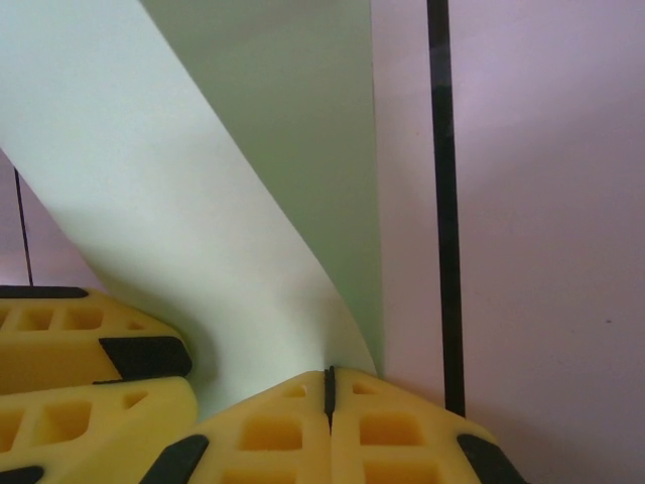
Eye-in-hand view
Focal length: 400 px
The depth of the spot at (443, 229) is 76mm.
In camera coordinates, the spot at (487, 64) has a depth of 68mm.
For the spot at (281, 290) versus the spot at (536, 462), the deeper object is the spot at (281, 290).
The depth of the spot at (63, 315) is 114mm.
